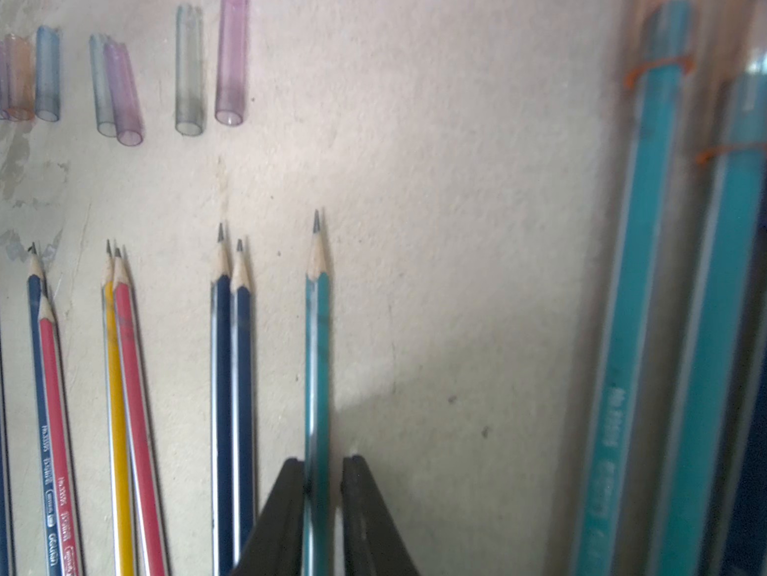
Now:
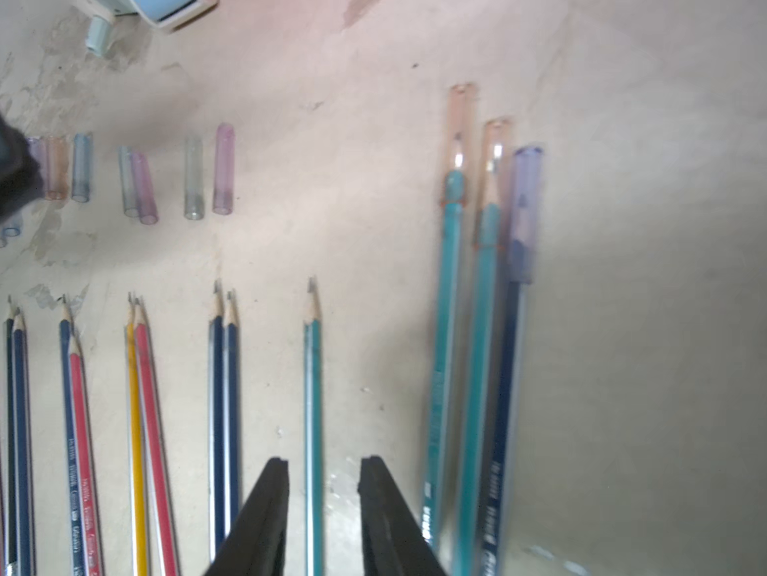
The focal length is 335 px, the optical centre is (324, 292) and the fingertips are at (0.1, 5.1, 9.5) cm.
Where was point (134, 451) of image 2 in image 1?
[117, 450]
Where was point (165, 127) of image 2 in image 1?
[153, 4]
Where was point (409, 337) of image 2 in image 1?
[538, 316]
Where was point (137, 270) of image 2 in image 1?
[119, 211]
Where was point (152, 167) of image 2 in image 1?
[135, 63]
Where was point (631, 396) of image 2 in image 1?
out of view
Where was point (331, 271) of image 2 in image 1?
[400, 208]
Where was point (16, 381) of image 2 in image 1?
out of view
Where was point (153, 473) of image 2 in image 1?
[139, 483]
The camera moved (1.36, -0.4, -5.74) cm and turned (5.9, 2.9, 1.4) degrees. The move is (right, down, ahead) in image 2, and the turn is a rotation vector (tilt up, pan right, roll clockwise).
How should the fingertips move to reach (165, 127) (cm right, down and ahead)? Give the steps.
Match in image 1: (153, 4)
Lens distortion: small
Corrected for the turn = (153, 4) rotated by (-5.9, -2.9, -1.4) degrees = (139, 57)
Parallax in y = 57 − 127 = -70 px
Pixels from centre = 57 − 292 = -235 px
Depth = (focal length × move down − pixels from centre × move ahead) ÷ parallax = (335 × (-0.4) − (-235) × (-5.74)) ÷ (-70) = (-134 − 1348.9) ÷ (-70) = -1482.9 ÷ (-70) = 21.2 cm
Right of the camera ≈ -10.0 cm
Down from the camera ≈ -9.7 cm
From the fingertips = (right, down, depth) − fingertips = (-10.0, -9.7, 21.2) − (0.1, 5.1, 9.5) = (-10.1, -14.8, 11.7) cm
Between the fingers? no
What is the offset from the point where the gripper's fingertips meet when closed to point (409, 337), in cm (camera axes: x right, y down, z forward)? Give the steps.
Match in image 1: (538, 316)
Lens distortion: small
Corrected for the turn = (538, 316) rotated by (-5.9, -2.9, -1.4) degrees = (518, 345)
Parallax in x = 518 − 409 = 109 px
Pixels from centre = 518 − 324 = 194 px
Depth = (focal length × move right − pixels from centre × move ahead) ÷ parallax = (335 × 1.36 − 194 × (-5.74)) ÷ 109 = (455.6 − (-1113.56)) ÷ 109 = 1569.16 ÷ 109 = 14.4 cm
Right of the camera = (x − centre x) × depth ÷ focal length = (409 − 324) × 14.4 ÷ 335 = 3.7 cm
Down from the camera = (y − centre y) × depth ÷ focal length = (337 − 292) × 14.4 ÷ 335 = 1.9 cm
From the fingertips = (right, down, depth) − fingertips = (3.7, 1.9, 14.4) − (0.1, 5.1, 9.5) = (3.6, -3.2, 4.9) cm
Between the fingers? no
